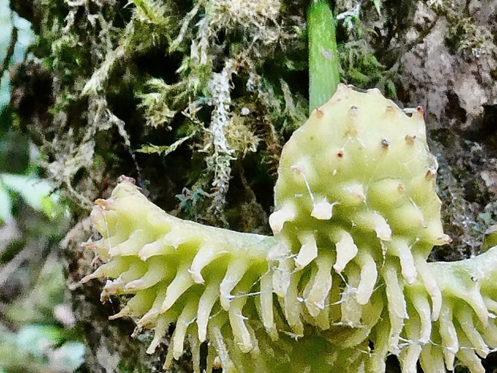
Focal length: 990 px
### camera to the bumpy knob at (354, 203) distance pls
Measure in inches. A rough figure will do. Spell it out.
six inches

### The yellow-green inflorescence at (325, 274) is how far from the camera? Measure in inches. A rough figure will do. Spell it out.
six inches

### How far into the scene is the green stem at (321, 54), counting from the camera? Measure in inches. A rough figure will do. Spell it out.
seven inches

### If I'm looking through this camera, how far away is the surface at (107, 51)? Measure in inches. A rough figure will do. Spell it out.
eight inches

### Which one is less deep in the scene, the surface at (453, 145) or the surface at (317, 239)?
the surface at (317, 239)

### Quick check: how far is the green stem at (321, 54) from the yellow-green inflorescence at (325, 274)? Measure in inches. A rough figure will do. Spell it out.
two inches

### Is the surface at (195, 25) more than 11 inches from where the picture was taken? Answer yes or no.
no

